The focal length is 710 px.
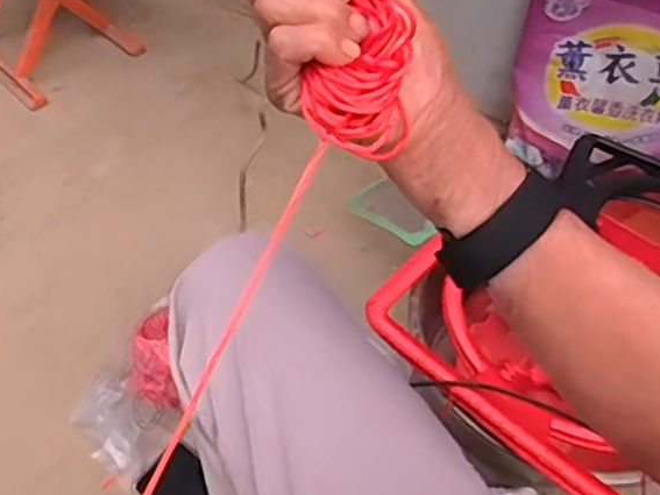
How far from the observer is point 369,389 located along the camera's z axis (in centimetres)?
47.5

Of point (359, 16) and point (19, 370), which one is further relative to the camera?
point (19, 370)

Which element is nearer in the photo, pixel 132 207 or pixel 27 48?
pixel 132 207

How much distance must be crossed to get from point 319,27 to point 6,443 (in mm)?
729

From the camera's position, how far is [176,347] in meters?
0.521

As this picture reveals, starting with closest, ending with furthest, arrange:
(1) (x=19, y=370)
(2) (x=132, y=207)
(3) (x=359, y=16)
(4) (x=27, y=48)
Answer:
(3) (x=359, y=16) < (1) (x=19, y=370) < (2) (x=132, y=207) < (4) (x=27, y=48)

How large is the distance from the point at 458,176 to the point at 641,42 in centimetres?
76.8

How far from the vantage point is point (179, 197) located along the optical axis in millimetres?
1051

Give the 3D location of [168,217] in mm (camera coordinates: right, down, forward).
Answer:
(-246, -47, 1042)

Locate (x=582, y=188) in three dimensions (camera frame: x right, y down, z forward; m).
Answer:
(0.337, -0.090, 1.035)

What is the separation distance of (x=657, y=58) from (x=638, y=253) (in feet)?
0.900

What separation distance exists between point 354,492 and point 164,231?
2.182ft

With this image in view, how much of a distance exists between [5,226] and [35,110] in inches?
11.31

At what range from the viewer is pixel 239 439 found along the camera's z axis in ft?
1.574

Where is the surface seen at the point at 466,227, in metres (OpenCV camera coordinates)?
(0.063, -0.012, 0.357)

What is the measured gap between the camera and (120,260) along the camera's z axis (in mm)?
1004

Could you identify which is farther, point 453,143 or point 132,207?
point 132,207

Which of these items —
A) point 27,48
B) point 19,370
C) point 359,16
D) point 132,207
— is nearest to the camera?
point 359,16

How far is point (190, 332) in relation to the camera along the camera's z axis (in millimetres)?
521

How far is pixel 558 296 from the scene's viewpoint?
0.365m

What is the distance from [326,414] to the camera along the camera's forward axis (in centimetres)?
45.6

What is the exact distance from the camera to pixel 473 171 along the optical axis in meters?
0.357
